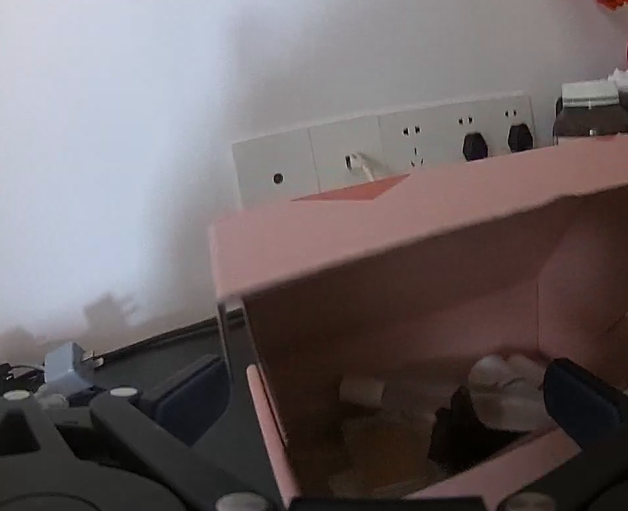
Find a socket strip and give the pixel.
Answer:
(385,151)

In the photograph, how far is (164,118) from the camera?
0.452m

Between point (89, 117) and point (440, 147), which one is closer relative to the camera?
point (89, 117)

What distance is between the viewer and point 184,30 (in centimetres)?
44.4

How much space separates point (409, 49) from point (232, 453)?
0.480 meters

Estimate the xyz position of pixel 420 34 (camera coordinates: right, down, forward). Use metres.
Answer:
(0.123, -0.269, 0.547)

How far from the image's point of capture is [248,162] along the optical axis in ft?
1.605

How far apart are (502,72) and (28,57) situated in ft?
1.891

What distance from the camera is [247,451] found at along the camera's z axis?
0.268m

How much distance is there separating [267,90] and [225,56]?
0.186ft

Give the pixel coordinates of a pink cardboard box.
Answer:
[279,408]

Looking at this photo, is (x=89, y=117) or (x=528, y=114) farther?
(x=528, y=114)

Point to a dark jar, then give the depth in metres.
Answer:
(590, 115), 0.454 metres

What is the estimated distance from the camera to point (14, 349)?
16.60 inches

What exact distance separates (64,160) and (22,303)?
5.60 inches

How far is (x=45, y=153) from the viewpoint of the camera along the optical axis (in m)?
0.411

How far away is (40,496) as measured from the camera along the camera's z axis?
58 millimetres

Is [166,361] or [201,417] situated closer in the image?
[201,417]

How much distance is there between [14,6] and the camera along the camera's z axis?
37.0 cm

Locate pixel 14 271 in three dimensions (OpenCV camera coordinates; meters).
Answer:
(-0.291, 0.016, 0.414)

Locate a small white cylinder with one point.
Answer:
[361,389]
